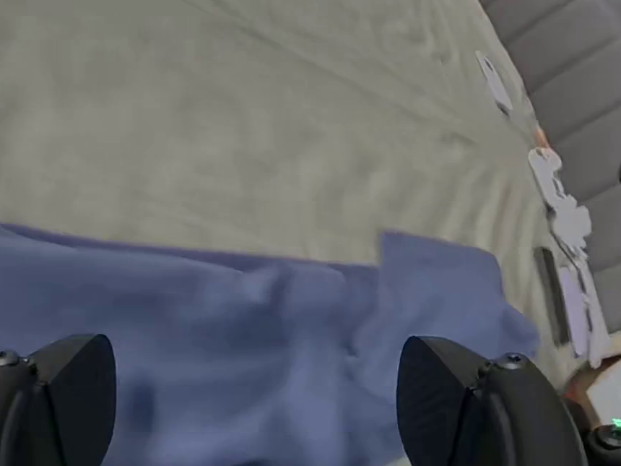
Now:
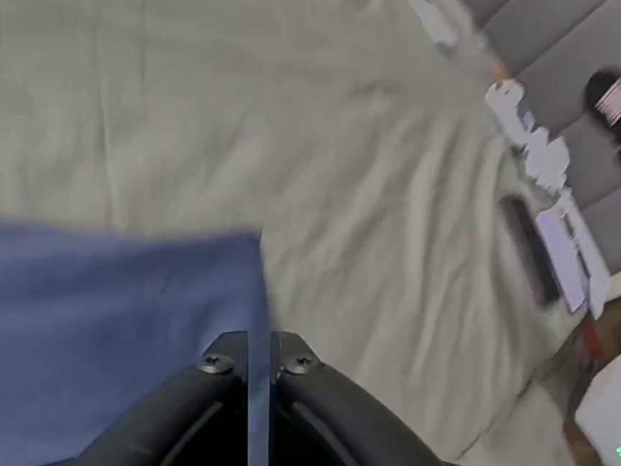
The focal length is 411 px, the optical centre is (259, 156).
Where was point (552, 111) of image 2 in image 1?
[579, 183]
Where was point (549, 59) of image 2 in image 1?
[584, 135]
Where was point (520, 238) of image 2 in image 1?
[546, 284]
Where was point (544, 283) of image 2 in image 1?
[560, 326]
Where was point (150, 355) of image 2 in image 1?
[340, 322]
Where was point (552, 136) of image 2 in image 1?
[578, 203]
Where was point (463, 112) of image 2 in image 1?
[512, 169]
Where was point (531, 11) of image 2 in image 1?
[577, 87]
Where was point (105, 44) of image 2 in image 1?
[285, 66]
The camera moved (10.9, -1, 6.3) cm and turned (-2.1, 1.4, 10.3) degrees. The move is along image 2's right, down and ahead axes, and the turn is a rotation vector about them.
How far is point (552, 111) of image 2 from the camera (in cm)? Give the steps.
Match in image 1: (579, 183)
Lens distortion: too large to triangulate
Estimated depth ≈ 71.8 cm
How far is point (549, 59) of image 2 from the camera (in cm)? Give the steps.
Match in image 1: (584, 135)
Lens distortion: too large to triangulate
Estimated depth ≈ 71.9 cm
